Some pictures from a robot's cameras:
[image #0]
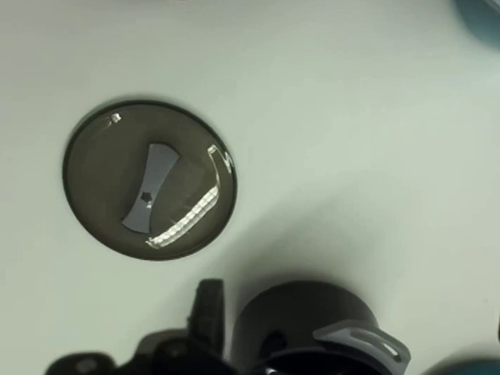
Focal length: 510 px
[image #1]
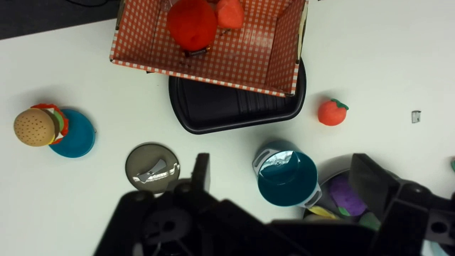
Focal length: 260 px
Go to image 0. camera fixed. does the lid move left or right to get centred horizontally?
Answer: right
